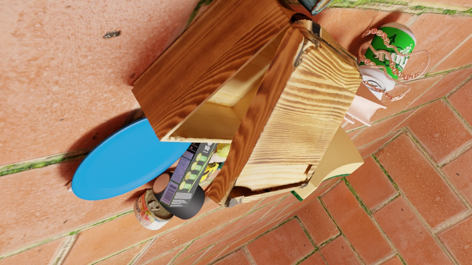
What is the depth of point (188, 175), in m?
0.801
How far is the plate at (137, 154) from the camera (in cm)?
68.3
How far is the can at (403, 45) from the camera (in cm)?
87.5
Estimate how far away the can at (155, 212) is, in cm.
90.7
